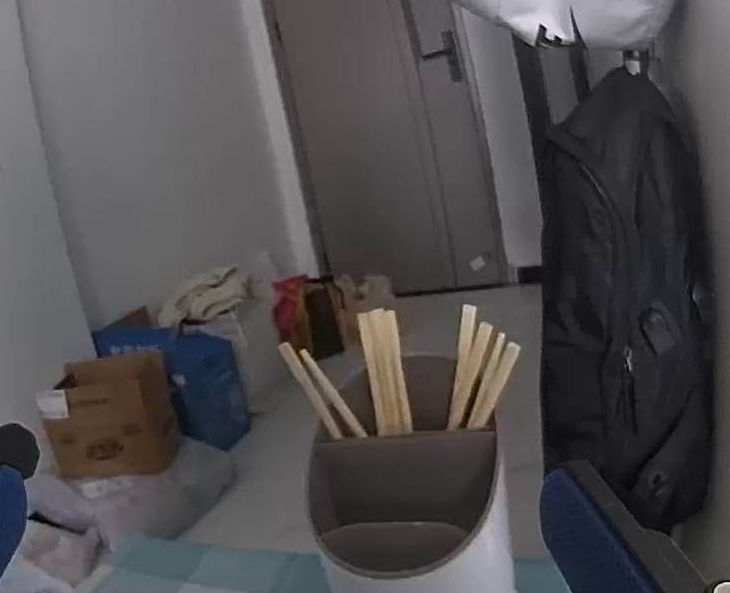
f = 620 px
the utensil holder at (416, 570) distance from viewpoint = 28 cm
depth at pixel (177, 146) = 193 cm
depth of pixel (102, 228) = 156 cm
